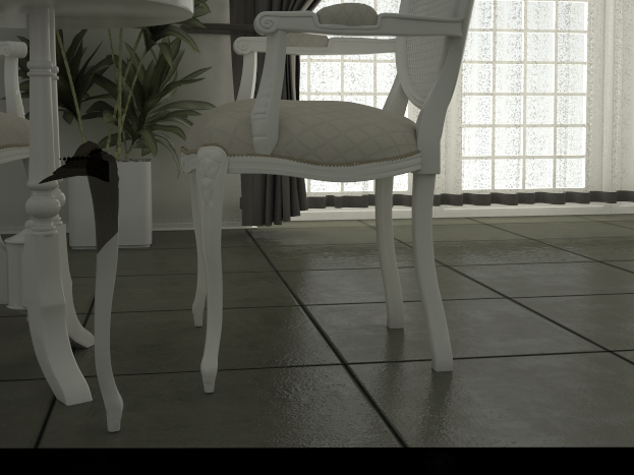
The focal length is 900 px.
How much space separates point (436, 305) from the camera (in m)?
1.90

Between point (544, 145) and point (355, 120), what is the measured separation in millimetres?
2935

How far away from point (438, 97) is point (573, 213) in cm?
325

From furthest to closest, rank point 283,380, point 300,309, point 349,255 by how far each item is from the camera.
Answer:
point 349,255
point 300,309
point 283,380

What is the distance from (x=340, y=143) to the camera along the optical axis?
5.77ft

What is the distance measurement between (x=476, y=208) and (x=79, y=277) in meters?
2.44

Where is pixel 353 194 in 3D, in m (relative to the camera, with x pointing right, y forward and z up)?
(0.18, 4.35, 0.21)

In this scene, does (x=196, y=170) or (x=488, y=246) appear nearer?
(x=196, y=170)

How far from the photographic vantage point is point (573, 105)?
4.53m

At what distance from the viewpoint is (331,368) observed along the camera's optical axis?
75.8 inches

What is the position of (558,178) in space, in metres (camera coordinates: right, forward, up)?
(1.20, 4.47, 0.29)

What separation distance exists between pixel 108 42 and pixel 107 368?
293 centimetres

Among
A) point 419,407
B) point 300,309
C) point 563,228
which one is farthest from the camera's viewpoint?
point 563,228

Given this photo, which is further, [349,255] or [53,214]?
[349,255]

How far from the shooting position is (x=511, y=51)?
14.3 ft

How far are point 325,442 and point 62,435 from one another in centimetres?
44

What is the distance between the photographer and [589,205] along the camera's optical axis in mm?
4901

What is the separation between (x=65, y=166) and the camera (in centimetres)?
148

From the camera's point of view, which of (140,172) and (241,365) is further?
(140,172)

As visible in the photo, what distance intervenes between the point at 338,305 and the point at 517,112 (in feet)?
7.24

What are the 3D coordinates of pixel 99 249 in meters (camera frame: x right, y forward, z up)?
(-0.37, 1.52, -0.02)

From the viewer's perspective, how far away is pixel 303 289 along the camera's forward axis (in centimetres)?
280

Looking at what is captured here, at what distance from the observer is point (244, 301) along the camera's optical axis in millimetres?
2620
